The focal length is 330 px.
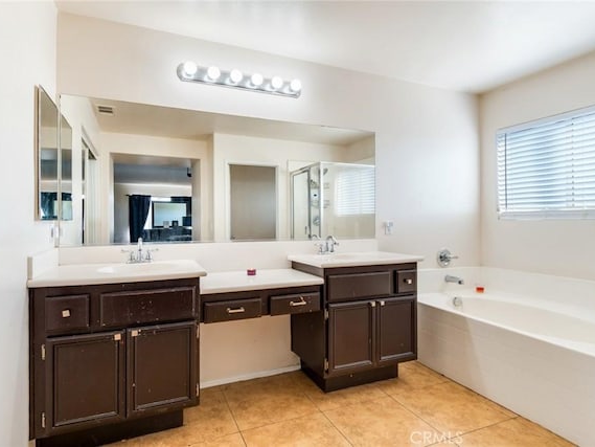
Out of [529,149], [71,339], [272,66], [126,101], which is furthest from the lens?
[529,149]

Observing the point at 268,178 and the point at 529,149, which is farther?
the point at 529,149

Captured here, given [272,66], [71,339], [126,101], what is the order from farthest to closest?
[272,66] > [126,101] > [71,339]

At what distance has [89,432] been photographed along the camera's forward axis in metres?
1.68

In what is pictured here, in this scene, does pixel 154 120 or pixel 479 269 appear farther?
pixel 479 269

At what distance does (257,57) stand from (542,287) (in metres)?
3.03

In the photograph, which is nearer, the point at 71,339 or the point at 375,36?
the point at 71,339

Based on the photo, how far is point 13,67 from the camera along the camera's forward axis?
4.23 feet

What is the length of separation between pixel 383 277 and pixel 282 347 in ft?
3.15

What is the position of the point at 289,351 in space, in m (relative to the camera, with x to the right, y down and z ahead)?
(-0.07, 1.01, 2.59)

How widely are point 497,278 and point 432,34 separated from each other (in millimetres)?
2305

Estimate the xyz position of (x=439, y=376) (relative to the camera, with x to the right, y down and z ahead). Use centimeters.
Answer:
(110, 118, 256)

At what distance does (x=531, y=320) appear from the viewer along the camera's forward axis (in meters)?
2.74

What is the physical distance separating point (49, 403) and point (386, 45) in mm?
2953

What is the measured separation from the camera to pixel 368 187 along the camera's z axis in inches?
114

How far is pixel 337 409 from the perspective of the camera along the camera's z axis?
207 centimetres

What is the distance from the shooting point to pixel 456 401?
2.19m

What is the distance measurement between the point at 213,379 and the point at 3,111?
1.99m

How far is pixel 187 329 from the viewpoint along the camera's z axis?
68.7 inches

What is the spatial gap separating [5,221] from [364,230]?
2.38 meters

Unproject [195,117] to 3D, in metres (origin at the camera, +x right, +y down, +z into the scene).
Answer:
(-0.73, -0.75, 2.30)

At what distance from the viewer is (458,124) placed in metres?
3.31

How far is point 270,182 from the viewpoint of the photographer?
2541 mm
